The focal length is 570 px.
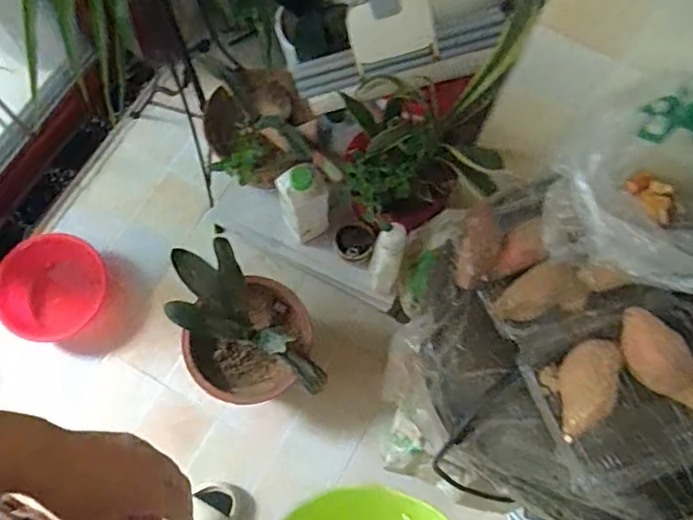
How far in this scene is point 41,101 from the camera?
137.7 cm

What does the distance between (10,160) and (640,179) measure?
1.386m

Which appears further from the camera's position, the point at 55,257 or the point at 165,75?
the point at 165,75

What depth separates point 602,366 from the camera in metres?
0.637

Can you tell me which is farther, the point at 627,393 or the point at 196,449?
the point at 196,449

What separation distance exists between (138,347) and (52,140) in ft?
1.888

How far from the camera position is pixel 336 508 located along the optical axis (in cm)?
41.7

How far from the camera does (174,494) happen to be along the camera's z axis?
0.468 m

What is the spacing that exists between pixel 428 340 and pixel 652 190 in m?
0.347

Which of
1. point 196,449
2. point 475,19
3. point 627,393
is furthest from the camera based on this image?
point 196,449

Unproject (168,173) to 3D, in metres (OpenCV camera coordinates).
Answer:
(-0.469, -0.227, 1.487)

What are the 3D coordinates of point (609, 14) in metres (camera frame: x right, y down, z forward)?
(0.273, -0.255, 0.609)

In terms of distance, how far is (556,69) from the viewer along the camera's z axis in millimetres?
786

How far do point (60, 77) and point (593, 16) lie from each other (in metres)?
1.229

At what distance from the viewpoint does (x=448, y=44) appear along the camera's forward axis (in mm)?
1021

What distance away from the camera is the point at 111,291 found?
4.606 feet

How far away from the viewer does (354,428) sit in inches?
51.83

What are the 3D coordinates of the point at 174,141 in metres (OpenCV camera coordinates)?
(-0.455, -0.310, 1.492)

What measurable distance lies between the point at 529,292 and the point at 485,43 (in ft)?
1.778

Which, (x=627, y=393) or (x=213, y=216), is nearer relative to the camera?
(x=627, y=393)

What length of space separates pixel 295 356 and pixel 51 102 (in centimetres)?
88.7

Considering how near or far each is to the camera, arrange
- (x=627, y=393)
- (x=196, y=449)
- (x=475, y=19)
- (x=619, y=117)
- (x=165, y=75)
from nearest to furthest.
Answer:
1. (x=619, y=117)
2. (x=627, y=393)
3. (x=475, y=19)
4. (x=196, y=449)
5. (x=165, y=75)

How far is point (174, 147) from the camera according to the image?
149.2cm
